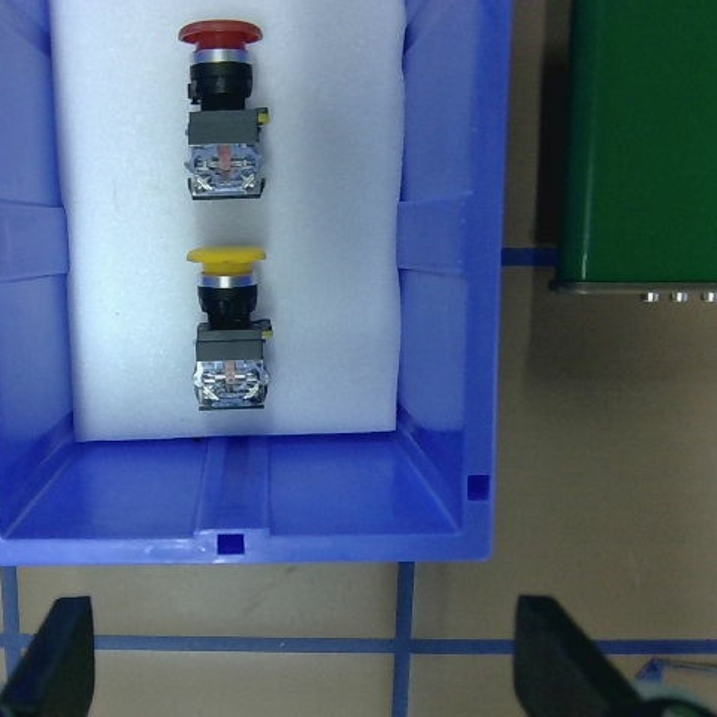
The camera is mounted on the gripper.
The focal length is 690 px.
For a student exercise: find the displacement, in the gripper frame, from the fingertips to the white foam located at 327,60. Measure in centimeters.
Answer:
Right by 2.1 cm; up by 18.3 cm; forward by 19.9 cm.
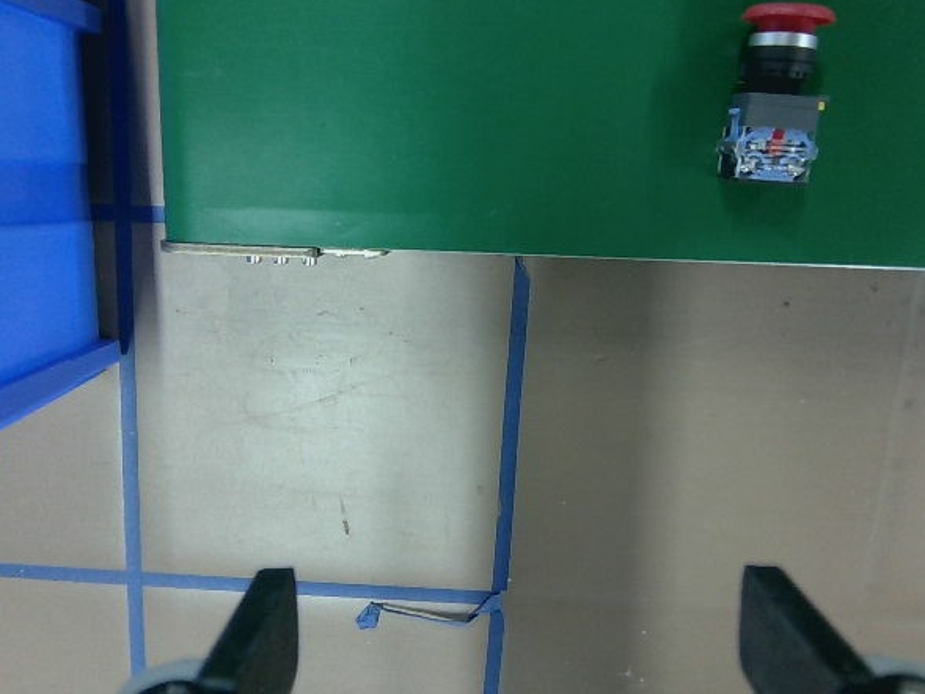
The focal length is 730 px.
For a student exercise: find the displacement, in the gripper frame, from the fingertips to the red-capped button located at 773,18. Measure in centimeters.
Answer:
Right by 12.5 cm; up by 17.5 cm; forward by 19.3 cm.
